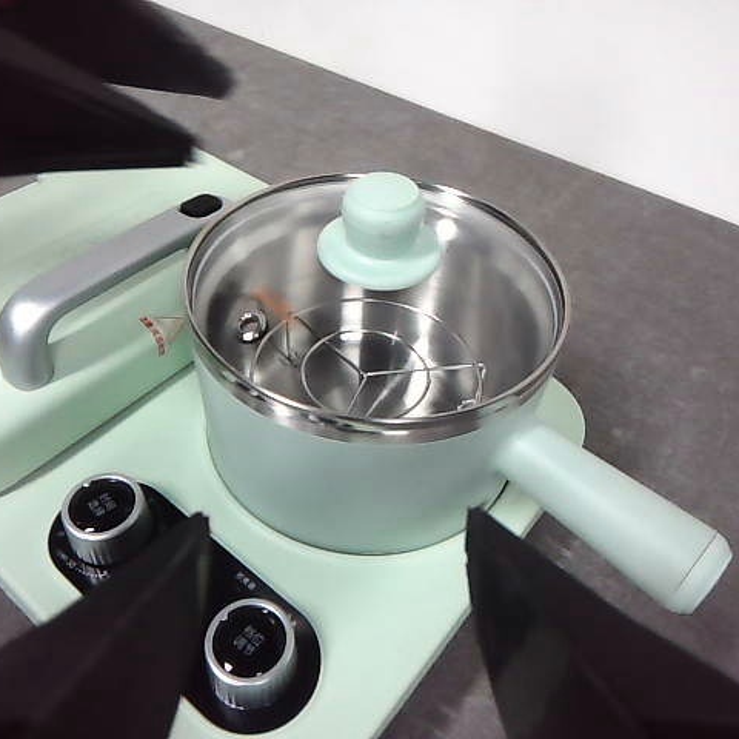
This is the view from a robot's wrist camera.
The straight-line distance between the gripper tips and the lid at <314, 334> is 8.7 inches.
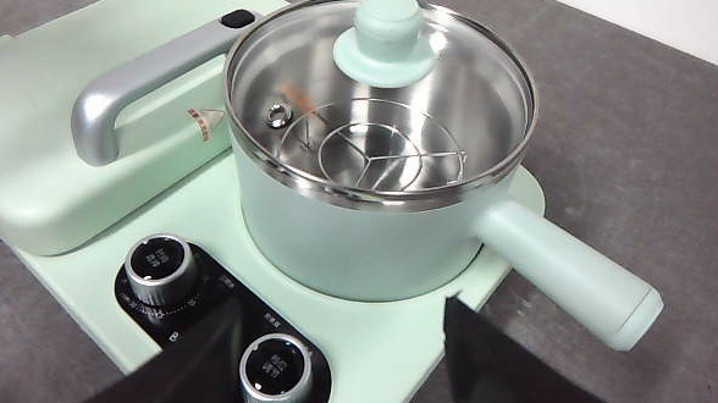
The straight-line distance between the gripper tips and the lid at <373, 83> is 6.0 inches.
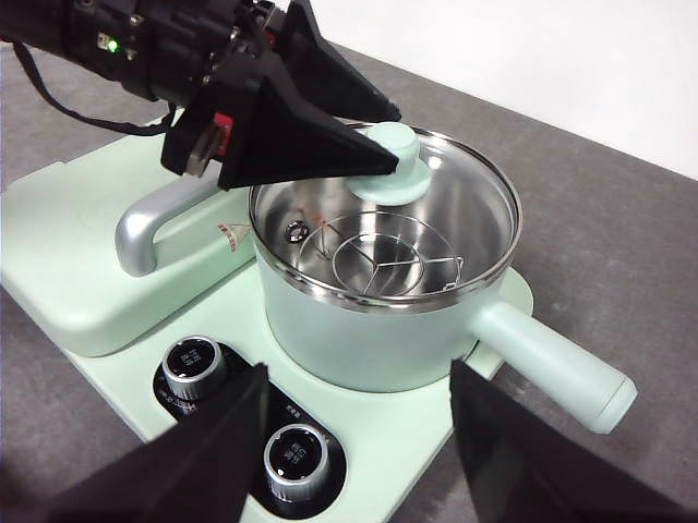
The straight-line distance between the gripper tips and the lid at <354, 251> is 8.4 inches.
